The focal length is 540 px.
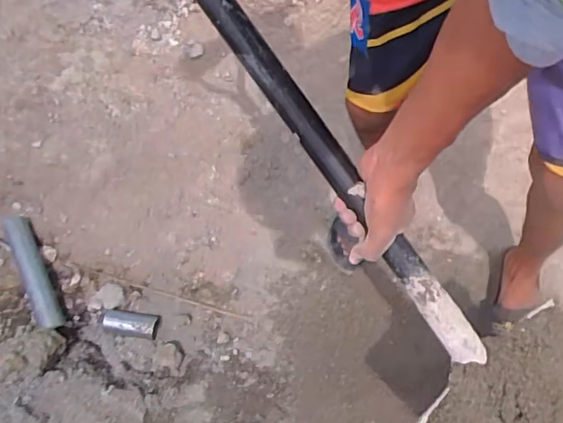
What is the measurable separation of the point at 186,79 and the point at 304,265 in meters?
0.510

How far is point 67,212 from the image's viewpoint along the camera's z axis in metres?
1.199

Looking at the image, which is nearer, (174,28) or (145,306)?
(145,306)

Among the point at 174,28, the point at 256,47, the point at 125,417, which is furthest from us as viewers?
the point at 174,28

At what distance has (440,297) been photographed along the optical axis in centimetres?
57.0

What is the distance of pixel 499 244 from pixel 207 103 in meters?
0.697

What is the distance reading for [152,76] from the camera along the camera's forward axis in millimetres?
1271

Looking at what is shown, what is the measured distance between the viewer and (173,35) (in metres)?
1.319

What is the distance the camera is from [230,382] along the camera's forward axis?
104.6 cm

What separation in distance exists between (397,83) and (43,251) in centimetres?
86.9

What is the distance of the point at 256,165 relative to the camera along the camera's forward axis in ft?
3.841

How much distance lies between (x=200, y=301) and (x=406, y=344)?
1.398 ft

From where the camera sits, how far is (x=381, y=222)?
532 millimetres

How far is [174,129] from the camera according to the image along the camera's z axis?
1.214m

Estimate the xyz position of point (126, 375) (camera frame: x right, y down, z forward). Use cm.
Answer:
(-28.9, 30.7, 102.6)

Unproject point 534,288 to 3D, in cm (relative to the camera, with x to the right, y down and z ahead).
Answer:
(45.5, 13.8, 95.3)

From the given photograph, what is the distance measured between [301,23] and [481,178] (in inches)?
23.30

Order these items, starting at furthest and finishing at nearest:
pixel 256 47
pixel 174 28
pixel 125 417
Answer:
pixel 174 28 → pixel 125 417 → pixel 256 47

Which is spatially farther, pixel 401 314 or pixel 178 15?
pixel 178 15

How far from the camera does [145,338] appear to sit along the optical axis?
1098mm

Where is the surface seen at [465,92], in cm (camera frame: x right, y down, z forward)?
(13.4, -8.7, 39.4)

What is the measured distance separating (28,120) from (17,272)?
330 mm

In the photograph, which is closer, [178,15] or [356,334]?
[356,334]
